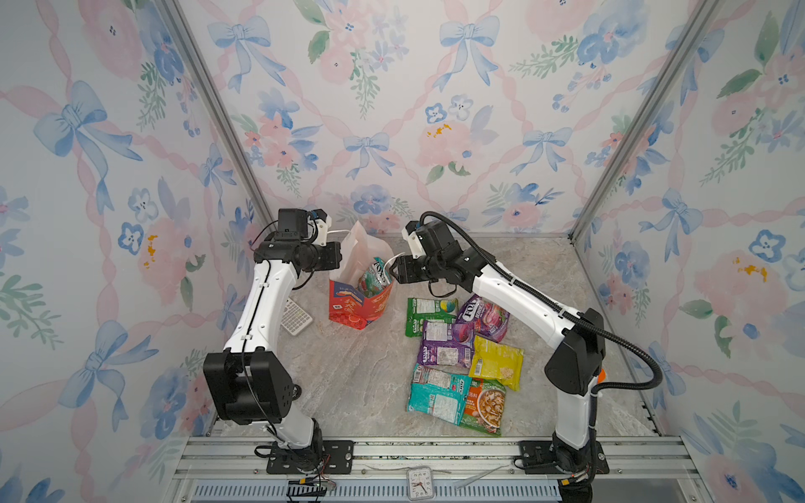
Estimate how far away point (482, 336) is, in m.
0.940
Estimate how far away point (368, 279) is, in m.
0.961
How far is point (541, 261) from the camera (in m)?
1.161
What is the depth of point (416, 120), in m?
0.932
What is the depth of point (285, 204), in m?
1.155
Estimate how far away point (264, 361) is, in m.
0.433
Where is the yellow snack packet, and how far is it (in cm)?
(489, 356), 88.2 cm
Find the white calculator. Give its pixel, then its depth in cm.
(295, 319), 98.0 cm
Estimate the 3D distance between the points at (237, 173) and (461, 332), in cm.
86.8
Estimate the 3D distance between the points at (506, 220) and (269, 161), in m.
0.871
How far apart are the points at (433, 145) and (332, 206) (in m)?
0.435
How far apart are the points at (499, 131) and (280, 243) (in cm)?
73.7
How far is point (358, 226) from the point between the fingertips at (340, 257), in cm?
11.0
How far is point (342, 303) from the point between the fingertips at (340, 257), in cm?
13.5
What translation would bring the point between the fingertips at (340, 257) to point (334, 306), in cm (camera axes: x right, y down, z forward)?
-3.0, 14.0, 6.3
